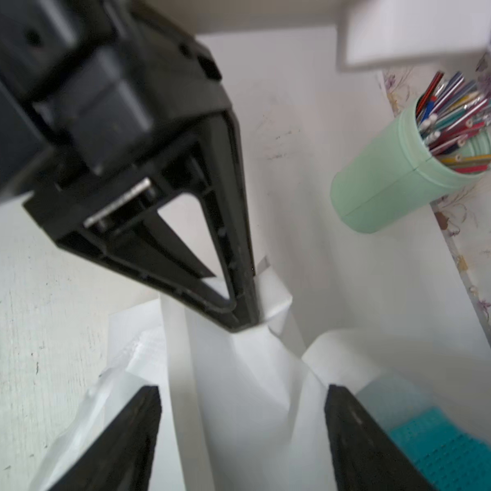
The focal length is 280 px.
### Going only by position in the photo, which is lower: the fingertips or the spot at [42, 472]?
the spot at [42, 472]

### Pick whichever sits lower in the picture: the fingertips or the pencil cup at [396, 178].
the fingertips

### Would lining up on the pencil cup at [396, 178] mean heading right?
yes

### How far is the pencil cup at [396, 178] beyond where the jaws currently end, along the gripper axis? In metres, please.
0.250m

